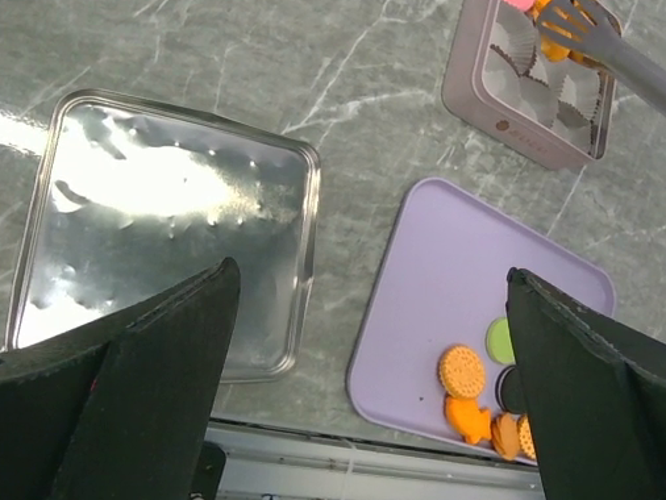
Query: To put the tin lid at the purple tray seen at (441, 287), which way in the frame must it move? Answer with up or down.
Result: Down
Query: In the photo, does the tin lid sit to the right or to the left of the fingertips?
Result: Left
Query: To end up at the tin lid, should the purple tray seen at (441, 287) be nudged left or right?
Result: Left
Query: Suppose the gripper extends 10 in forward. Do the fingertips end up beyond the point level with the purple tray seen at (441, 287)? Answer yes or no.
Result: Yes
